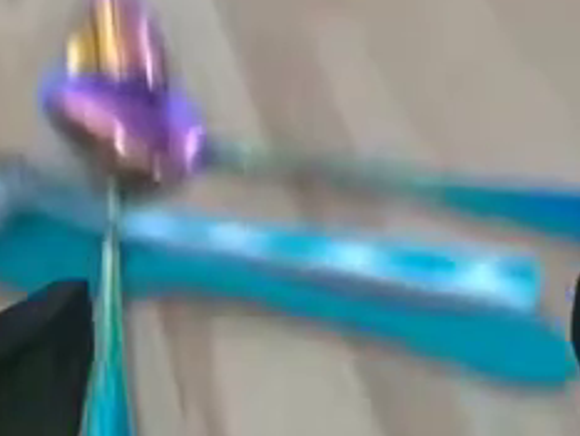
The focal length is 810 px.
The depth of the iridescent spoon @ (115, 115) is 243 millimeters.
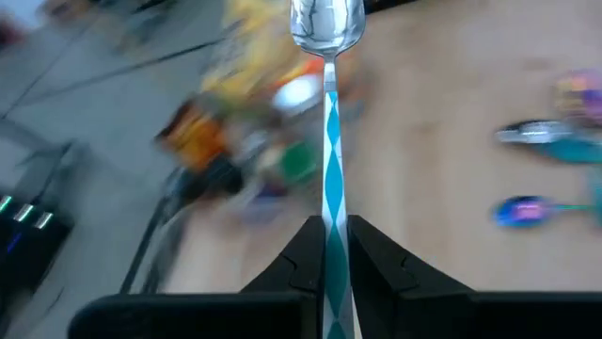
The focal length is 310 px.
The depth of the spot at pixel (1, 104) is 3409 millimeters.
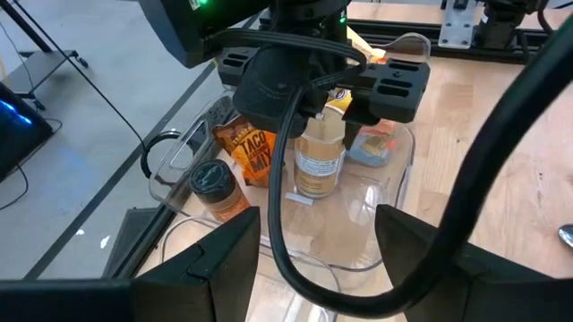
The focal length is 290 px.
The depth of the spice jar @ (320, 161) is 305 millimeters.
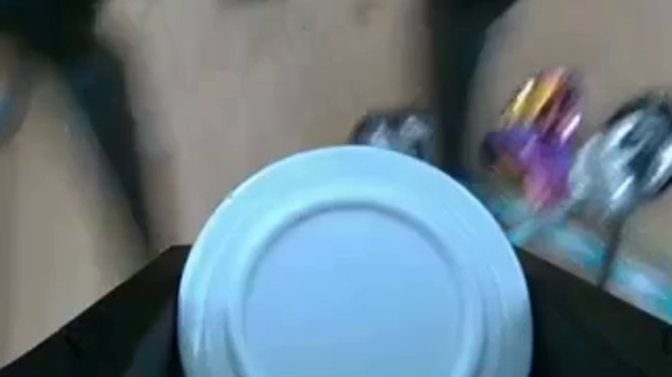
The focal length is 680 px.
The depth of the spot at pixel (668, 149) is 334 millimeters.
